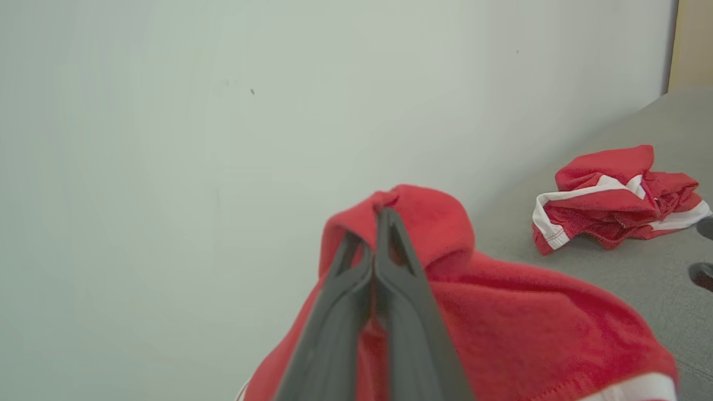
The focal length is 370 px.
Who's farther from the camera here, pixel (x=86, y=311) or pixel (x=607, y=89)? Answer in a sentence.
Between pixel (x=86, y=311) and pixel (x=607, y=89), the object deeper in the scene is pixel (x=607, y=89).
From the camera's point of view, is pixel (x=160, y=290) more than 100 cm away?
no
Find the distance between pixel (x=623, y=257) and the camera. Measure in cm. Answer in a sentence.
The distance between the lens and pixel (x=623, y=257) is 41.7 cm.
